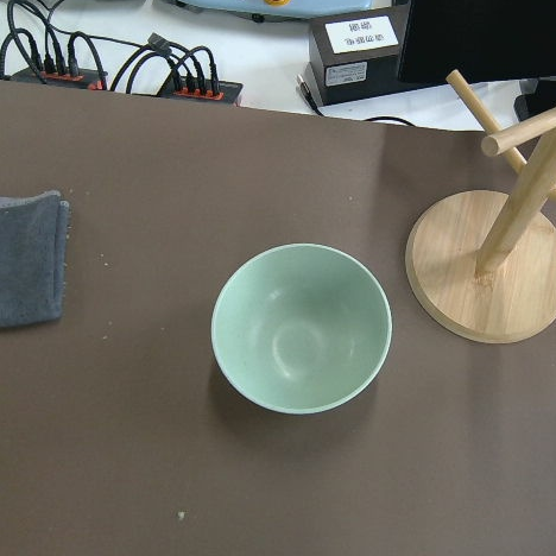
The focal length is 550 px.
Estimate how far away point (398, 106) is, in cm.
71.1
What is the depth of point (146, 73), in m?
0.68
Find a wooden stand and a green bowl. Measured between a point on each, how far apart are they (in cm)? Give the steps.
Wooden stand: pixel (487, 265), depth ≈ 47.6 cm
Green bowl: pixel (303, 315), depth ≈ 45.7 cm
Difference in the image plane ≈ 16.3 cm
Depth difference = 47.6 - 45.7 = 1.9 cm
Distance = sqrt(difference in the image plane^2 + depth difference^2) = sqrt(16.3^2 + 1.9^2) = 16.4 cm
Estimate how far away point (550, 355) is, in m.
0.47
